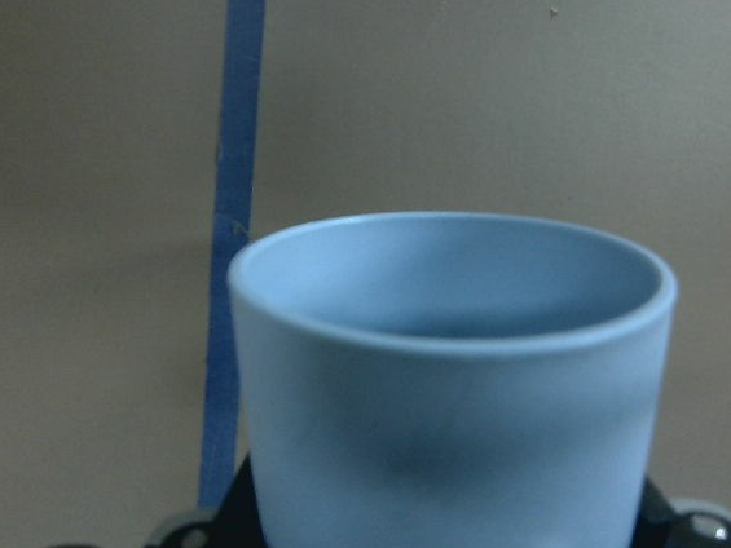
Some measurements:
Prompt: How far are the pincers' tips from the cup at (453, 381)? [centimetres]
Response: 6.9 cm away.

